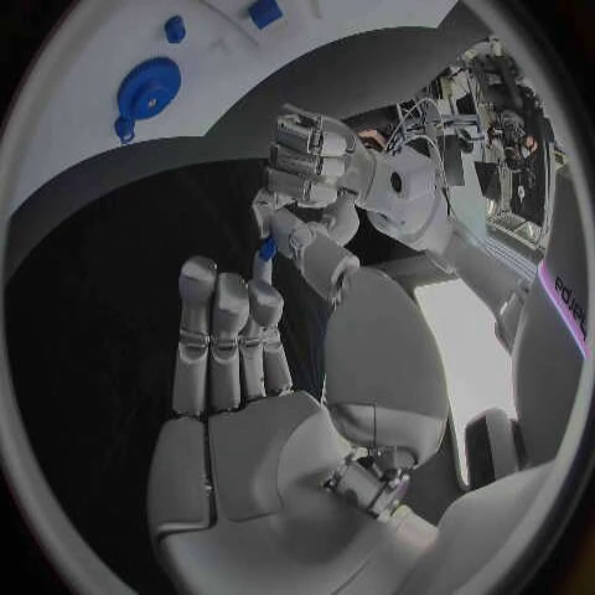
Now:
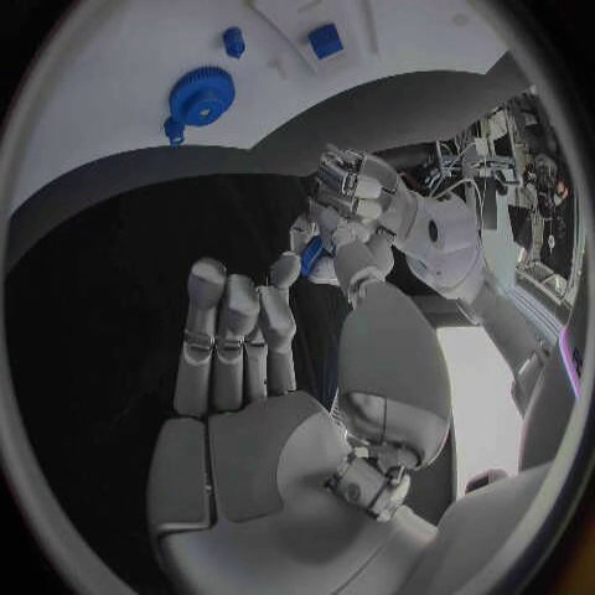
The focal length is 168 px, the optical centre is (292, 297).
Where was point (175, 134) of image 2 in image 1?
[125, 132]
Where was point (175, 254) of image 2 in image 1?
[143, 261]
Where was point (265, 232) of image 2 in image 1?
[233, 220]
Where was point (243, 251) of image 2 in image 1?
[212, 243]
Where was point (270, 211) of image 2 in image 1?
[235, 198]
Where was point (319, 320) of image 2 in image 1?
[297, 298]
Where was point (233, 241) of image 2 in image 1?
[201, 235]
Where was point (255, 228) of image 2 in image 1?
[222, 218]
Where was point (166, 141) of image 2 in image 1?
[118, 142]
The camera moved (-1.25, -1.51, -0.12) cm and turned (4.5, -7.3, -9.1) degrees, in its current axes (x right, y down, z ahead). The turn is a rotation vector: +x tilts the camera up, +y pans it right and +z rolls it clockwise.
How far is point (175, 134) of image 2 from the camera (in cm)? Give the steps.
In image 1: (125, 132)
Lens distortion: too large to triangulate
Depth ≈ 11.3 cm
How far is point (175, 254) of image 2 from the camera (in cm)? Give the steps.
In image 1: (143, 261)
Lens distortion: too large to triangulate
Depth ≈ 52.4 cm
